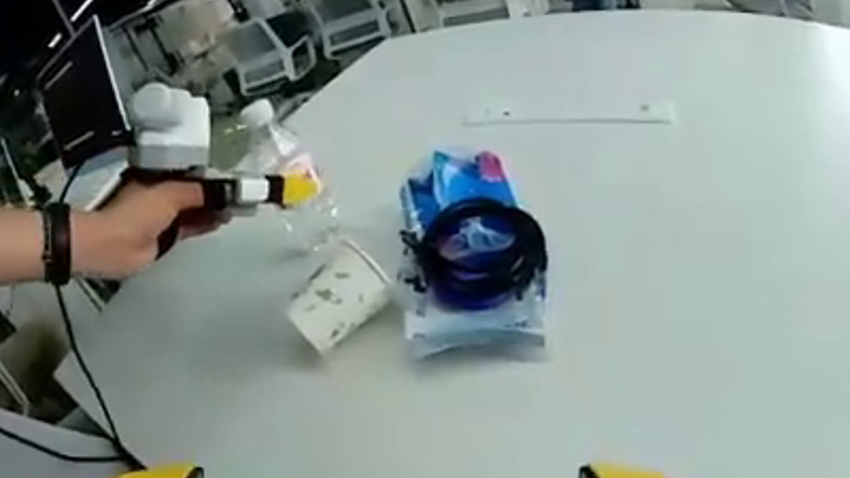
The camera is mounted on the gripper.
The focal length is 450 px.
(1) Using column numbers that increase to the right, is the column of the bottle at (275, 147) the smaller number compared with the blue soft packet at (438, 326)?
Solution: yes
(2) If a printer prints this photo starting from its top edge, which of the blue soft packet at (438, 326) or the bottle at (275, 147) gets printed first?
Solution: the bottle
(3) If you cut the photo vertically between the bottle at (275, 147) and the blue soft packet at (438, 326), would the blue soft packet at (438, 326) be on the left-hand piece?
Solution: no
